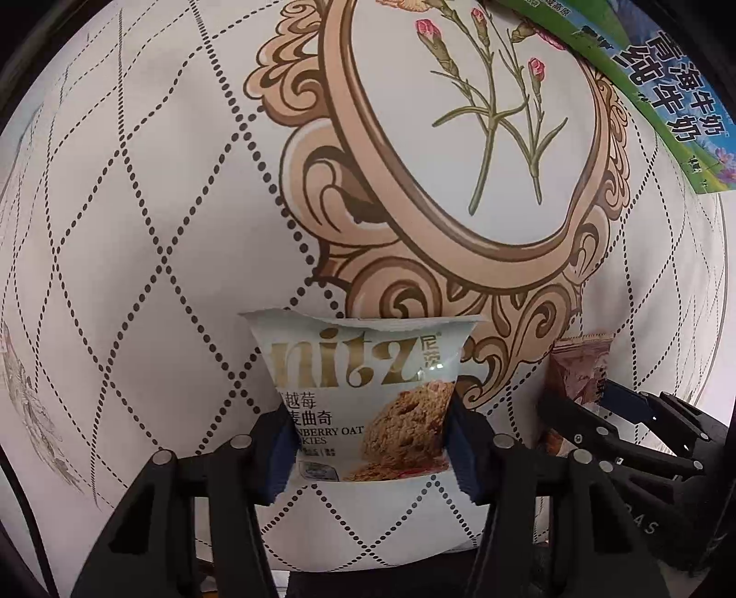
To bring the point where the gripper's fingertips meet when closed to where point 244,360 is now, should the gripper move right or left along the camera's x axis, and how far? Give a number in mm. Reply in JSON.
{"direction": "left", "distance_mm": 47}

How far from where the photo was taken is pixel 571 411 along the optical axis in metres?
0.110

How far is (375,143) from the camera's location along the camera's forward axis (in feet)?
0.289

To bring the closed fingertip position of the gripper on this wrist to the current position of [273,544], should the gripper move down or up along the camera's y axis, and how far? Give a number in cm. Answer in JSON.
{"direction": "down", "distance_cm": 10.2}

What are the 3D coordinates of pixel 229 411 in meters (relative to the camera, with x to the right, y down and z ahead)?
(-0.057, 0.041, 0.100)

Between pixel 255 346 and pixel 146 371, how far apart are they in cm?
5.3

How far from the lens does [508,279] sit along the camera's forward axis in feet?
0.372

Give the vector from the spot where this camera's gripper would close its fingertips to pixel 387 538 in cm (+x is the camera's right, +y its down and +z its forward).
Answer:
(1.1, 10.3, 0.0)

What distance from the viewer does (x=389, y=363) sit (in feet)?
0.289

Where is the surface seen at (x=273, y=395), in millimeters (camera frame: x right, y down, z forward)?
(-38, 33, 103)

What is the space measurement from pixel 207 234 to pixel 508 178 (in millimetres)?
122

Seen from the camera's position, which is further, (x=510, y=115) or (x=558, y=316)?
(x=558, y=316)

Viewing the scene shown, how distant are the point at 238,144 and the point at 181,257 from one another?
45mm

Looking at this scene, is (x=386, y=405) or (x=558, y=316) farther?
(x=558, y=316)

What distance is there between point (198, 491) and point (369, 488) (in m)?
0.089

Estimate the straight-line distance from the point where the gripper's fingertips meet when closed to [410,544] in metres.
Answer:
0.118

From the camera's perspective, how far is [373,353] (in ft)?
0.287

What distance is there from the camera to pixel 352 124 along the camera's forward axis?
0.278 ft

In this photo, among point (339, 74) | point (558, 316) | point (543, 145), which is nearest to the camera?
point (339, 74)

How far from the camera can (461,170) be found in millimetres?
97

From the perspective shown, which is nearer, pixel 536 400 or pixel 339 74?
pixel 339 74

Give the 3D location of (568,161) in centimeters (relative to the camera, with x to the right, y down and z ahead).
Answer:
(10.3, -7.8, 10.4)

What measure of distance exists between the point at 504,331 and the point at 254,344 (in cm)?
10.7

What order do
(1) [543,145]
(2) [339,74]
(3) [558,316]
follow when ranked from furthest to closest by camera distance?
(3) [558,316] > (1) [543,145] > (2) [339,74]

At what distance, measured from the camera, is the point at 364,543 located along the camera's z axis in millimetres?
128

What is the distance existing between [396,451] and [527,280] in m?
0.093

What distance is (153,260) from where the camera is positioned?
8.2cm
